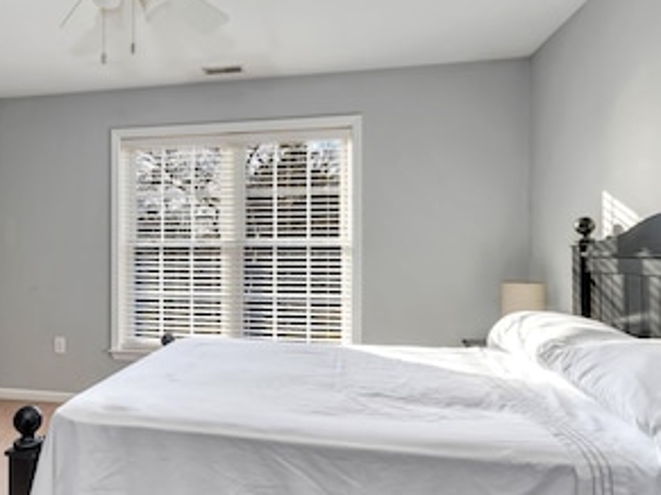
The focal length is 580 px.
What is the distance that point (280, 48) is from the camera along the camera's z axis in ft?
12.1

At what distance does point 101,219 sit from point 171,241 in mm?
597

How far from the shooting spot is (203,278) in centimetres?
439

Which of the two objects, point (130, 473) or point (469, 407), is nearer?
point (130, 473)

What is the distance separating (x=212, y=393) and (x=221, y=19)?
1.61m

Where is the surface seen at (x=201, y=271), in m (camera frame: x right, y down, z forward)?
(-1.05, 0.19, 4.39)

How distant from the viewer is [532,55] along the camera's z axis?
4.19 metres

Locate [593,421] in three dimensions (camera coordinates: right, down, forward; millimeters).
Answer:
(668, 472, 1723)

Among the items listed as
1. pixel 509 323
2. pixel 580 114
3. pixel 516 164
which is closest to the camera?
pixel 509 323

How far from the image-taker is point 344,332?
14.2ft

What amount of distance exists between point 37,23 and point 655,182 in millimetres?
3076

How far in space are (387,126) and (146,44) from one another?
5.75 feet

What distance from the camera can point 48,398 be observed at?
424 centimetres

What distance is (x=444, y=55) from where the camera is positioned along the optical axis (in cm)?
408

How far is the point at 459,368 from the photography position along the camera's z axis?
8.10ft

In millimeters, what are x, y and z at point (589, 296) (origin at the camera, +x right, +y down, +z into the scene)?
(1225, 257, 3250)

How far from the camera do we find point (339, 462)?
1.45 m

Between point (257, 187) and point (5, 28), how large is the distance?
2033 millimetres

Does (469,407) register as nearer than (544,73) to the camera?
Yes

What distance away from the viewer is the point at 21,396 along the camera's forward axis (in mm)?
4255

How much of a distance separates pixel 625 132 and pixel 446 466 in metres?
2.12

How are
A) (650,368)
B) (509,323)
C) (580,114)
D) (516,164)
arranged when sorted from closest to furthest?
(650,368) < (509,323) < (580,114) < (516,164)

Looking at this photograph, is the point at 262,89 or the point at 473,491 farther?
the point at 262,89
